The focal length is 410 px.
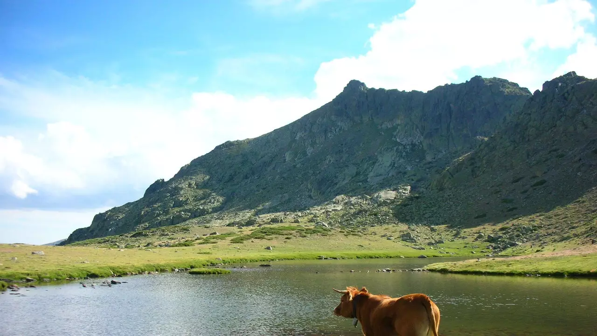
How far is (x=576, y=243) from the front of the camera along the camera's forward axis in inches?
2950

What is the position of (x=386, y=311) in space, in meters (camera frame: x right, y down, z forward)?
(3.88, 6.33, 18.20)

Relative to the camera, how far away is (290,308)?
3831cm

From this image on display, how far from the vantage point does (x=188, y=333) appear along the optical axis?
29.9 m

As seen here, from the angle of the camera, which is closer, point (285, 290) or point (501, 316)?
point (501, 316)

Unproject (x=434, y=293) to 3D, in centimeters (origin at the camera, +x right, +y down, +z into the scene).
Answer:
(1481, 1364, 4478)

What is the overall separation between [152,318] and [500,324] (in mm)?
27803

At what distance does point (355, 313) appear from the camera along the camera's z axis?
2011cm

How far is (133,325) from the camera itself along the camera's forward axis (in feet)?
108

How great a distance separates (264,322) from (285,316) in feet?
7.92

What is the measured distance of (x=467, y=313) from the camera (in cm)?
3428

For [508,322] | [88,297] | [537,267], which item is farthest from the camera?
[537,267]

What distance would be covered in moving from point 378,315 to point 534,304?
992 inches

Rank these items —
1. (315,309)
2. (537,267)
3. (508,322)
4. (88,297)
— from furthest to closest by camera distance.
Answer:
(537,267) > (88,297) > (315,309) > (508,322)

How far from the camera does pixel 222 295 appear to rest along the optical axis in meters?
47.9

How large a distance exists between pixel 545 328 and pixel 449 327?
619 centimetres

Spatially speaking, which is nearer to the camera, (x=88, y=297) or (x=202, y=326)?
(x=202, y=326)

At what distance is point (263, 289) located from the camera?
5191 cm

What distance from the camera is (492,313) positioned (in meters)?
33.8

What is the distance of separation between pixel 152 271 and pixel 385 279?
42.6m

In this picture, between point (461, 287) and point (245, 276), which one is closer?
point (461, 287)

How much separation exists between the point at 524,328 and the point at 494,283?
85.0ft

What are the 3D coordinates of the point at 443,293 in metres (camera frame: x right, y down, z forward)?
(15.77, 13.64, 44.78)
